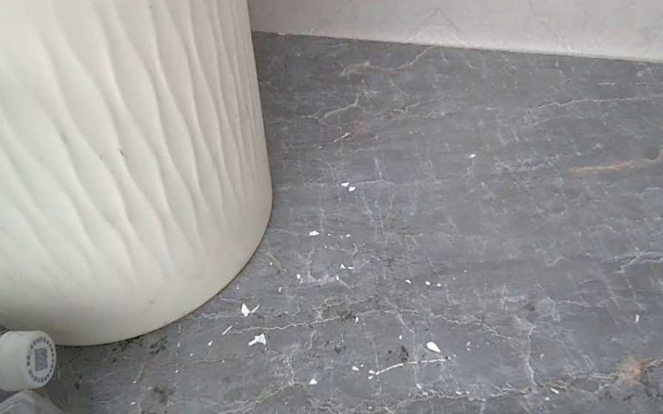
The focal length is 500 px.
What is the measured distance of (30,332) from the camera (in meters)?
0.28

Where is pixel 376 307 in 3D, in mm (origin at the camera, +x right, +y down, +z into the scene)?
(30, 64, 322)

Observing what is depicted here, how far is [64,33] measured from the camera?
0.645ft

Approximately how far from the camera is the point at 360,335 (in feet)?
1.01

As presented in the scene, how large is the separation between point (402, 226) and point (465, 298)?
7.4 centimetres

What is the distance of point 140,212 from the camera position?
0.26 metres

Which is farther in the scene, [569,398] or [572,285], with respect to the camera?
[572,285]

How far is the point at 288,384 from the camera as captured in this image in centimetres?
29.1

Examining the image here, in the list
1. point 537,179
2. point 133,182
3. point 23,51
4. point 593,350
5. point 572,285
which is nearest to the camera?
point 23,51

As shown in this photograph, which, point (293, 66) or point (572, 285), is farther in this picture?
point (293, 66)

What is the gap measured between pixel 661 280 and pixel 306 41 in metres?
0.40

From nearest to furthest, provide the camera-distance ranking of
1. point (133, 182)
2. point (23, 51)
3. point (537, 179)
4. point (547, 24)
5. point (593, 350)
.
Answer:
1. point (23, 51)
2. point (133, 182)
3. point (593, 350)
4. point (537, 179)
5. point (547, 24)

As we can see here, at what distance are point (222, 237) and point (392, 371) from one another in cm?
13.2

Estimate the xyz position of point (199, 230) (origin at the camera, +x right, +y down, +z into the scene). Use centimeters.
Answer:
(-7.6, 1.5, 29.7)

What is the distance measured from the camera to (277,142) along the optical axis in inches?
17.53

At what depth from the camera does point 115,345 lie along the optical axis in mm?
321

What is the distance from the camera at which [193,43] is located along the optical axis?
9.53 inches

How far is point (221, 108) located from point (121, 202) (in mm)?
69

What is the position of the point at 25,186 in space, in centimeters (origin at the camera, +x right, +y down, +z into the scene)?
(-12.9, -0.6, 22.5)

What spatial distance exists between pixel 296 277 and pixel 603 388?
20.6cm

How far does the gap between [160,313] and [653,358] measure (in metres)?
0.31

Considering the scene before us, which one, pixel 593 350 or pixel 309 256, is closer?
pixel 593 350

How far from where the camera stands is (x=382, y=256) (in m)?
0.35
